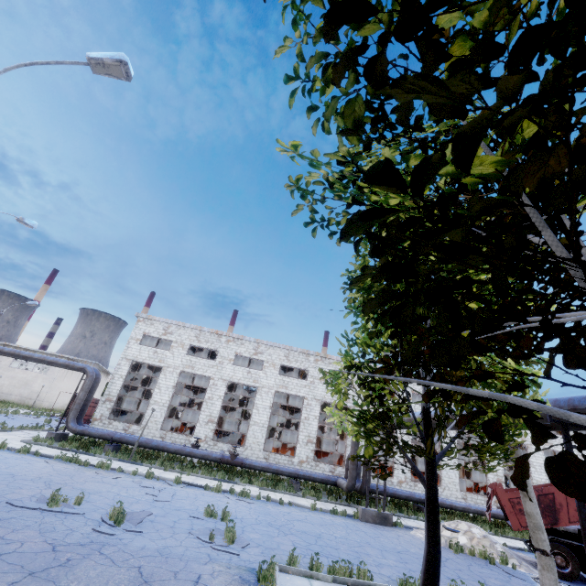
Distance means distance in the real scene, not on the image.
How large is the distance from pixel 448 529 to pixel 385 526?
3.11m

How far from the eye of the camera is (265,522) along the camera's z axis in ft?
39.8

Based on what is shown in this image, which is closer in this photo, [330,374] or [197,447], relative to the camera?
[330,374]

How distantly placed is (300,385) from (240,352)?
6.68 metres

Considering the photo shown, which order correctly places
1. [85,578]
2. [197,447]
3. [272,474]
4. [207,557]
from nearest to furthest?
[85,578], [207,557], [197,447], [272,474]

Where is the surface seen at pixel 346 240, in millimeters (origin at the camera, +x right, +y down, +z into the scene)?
(306, -301, 1673)

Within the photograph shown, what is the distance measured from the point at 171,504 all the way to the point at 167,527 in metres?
2.92

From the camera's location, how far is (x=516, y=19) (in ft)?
5.73

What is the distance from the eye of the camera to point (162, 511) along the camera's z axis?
10.9m

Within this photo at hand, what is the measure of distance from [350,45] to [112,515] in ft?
41.7

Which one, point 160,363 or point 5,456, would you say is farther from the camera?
point 160,363

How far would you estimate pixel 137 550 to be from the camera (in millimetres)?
7562

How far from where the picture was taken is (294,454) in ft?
84.7

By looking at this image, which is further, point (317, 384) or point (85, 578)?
point (317, 384)

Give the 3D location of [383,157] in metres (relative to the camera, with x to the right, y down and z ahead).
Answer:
(0.77, -1.15, 2.50)

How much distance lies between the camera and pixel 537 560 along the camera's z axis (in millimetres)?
9539

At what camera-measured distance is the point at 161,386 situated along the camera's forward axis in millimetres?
26500

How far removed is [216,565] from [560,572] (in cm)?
1520

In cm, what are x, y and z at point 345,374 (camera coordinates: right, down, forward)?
(131, 204, 729)

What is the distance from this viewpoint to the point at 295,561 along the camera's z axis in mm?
8336

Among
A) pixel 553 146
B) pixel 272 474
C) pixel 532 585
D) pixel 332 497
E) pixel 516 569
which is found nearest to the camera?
pixel 553 146

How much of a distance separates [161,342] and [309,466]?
2200 centimetres

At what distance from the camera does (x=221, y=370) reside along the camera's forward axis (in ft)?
91.2
